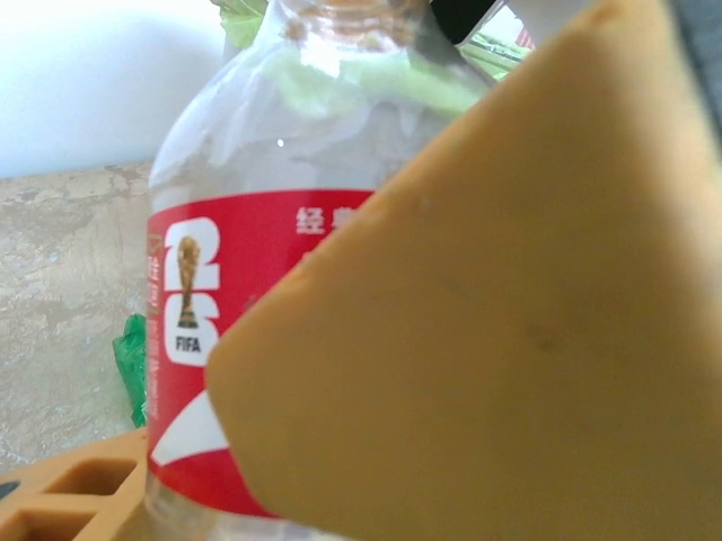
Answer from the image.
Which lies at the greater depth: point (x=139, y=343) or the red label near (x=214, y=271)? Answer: Given point (x=139, y=343) and the red label near (x=214, y=271), the farther one from the lens is point (x=139, y=343).
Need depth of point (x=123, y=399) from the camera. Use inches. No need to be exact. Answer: Point (x=123, y=399) is at a depth of 13 in.
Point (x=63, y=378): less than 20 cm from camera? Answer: Nope
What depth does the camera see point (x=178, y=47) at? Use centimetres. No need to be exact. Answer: The z-distance from the camera to point (x=178, y=47) is 59 cm.
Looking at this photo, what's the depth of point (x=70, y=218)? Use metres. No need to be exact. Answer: Point (x=70, y=218) appears at a camera distance of 0.48 m.
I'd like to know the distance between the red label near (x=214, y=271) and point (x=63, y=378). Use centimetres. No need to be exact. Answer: A straight line from the red label near (x=214, y=271) to point (x=63, y=378) would be 35 cm long.
